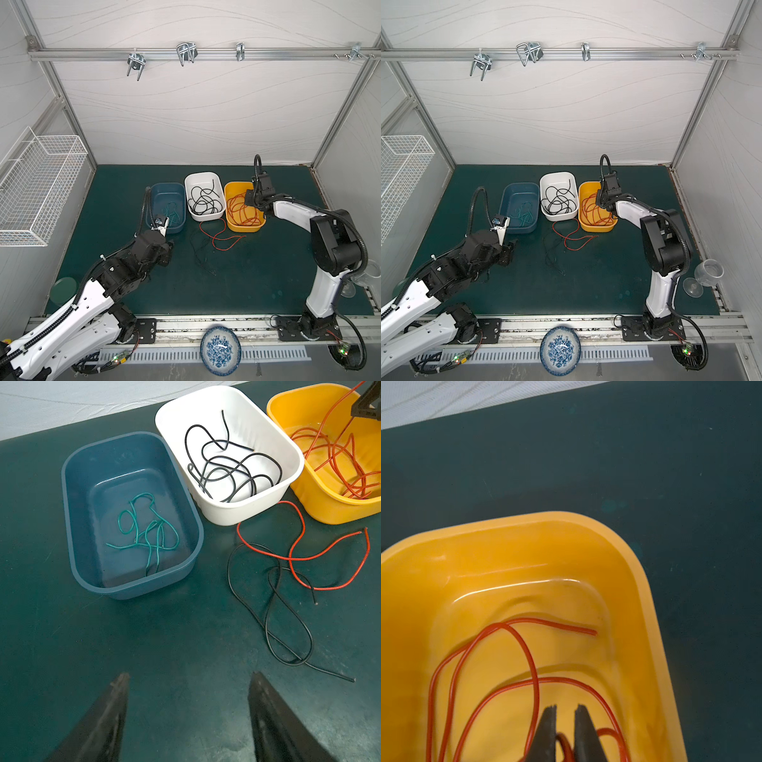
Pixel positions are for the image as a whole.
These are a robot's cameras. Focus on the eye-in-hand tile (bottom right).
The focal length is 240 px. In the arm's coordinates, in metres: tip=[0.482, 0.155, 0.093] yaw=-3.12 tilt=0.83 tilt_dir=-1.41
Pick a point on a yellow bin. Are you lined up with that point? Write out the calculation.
Yellow bin: at (649, 604)
Going straight down, the gripper lands at: (578, 701)
Gap right in the image ≈ 0.039 m
Gap up in the image ≈ 0.042 m
Image right, in the arm's axes = (cos(yaw), sin(yaw)) = (cos(-3.12), sin(-3.12)) = (-1.000, -0.022)
Image up, in the arm's axes = (-sin(yaw), cos(yaw)) = (0.022, -1.000)
Move = gap right * image right + gap up * image up = 0.039 * (-1.000, -0.022) + 0.042 * (0.022, -1.000) = (-0.038, -0.043) m
Target = tip + move = (0.482, 0.155) + (-0.038, -0.043) = (0.444, 0.112) m
Length of the move = sqrt((-0.038)^2 + (-0.043)^2) = 0.057 m
Lined up (within 0.02 m)? 0.057 >= 0.02, so no
